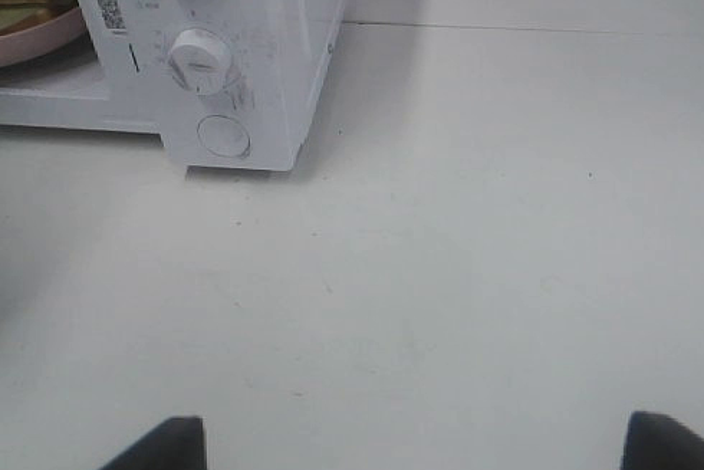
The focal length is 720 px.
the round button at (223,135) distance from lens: 51 cm
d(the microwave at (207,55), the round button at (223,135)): 7 cm
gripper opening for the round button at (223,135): 4 cm
